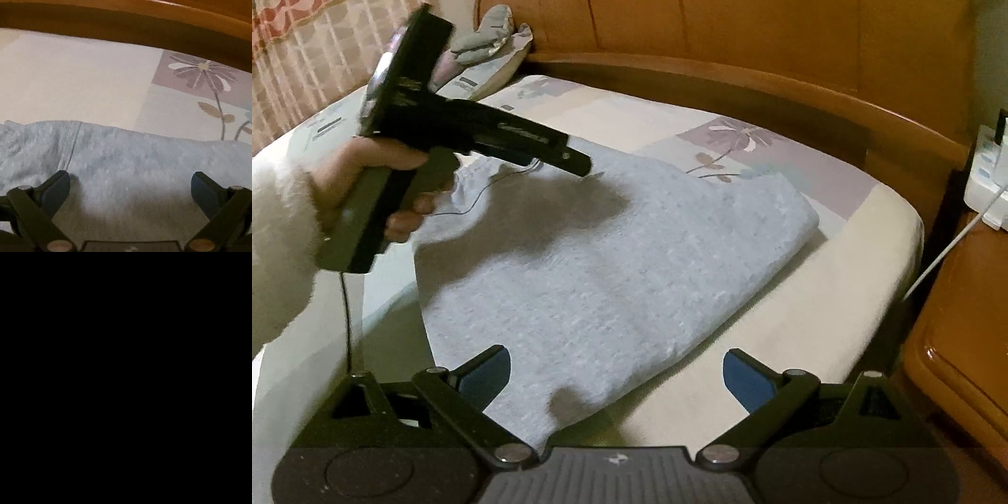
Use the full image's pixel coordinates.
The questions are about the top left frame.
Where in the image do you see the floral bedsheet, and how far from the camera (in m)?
(55, 81), 0.278 m

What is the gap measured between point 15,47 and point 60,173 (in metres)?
0.276

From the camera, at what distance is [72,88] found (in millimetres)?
272

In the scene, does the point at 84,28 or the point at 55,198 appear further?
the point at 84,28

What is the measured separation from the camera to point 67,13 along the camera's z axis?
0.333 m

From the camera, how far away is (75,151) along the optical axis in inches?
6.51

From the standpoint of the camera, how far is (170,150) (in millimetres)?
171

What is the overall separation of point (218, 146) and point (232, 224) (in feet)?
0.371

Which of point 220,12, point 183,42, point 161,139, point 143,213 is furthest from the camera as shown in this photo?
point 183,42

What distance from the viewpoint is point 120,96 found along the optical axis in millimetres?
265

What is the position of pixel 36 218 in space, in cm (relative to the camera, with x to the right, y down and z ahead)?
(-3.1, 3.2, 7.5)

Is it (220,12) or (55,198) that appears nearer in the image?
(55,198)

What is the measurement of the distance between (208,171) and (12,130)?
144mm

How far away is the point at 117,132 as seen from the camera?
176 mm

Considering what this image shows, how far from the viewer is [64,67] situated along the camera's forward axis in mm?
297

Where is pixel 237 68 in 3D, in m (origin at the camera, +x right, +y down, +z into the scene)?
(0.163, -0.083, 0.322)

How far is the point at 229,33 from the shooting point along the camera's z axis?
0.911 feet
